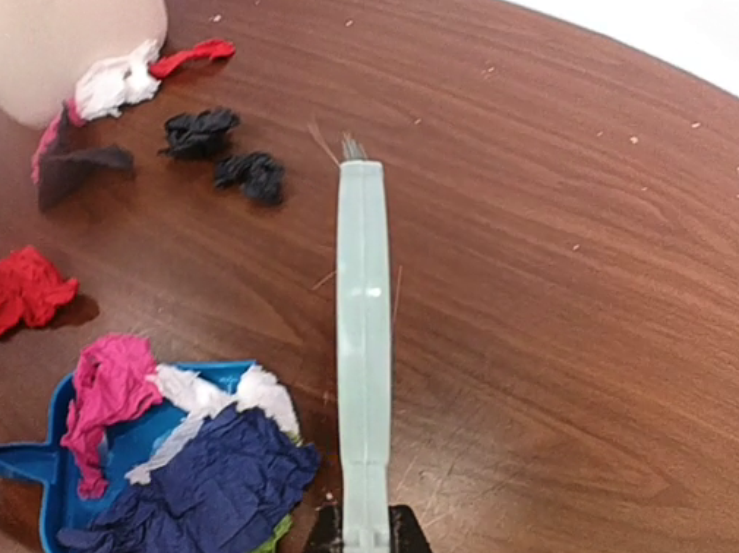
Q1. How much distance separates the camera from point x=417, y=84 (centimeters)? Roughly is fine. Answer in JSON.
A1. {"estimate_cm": 39}

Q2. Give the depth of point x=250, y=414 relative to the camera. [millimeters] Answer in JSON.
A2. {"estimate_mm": 216}

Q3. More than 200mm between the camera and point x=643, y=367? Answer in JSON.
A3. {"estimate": true}

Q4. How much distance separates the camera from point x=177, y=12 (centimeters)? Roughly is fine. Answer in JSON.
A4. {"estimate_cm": 46}

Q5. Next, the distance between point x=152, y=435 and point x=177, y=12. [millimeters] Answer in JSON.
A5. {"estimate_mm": 442}

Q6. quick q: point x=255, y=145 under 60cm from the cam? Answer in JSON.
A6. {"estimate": true}

